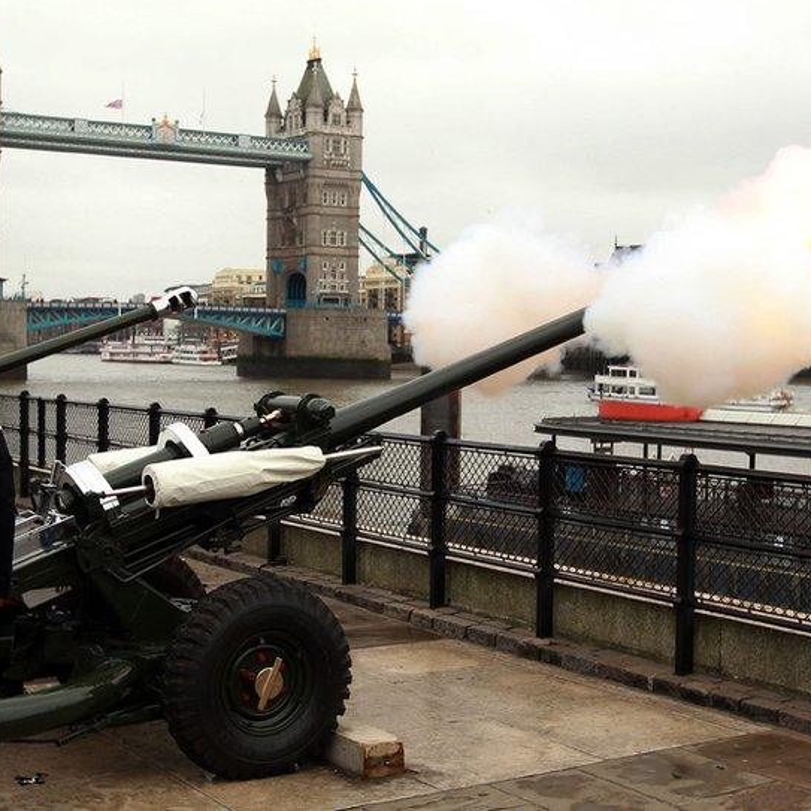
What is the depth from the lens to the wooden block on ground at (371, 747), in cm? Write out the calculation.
Opposite edges: (327, 747), (406, 767)
Physical size parallel to the image plane ≈ 36.4 cm
Size in the image = √((406 − 327)² + (767 − 747)²) = 81 px
Focal length ≈ 1440 px
Distance = focal length × physical size / size in the image = 1440 × 36.4 / 81 = 647.1 cm
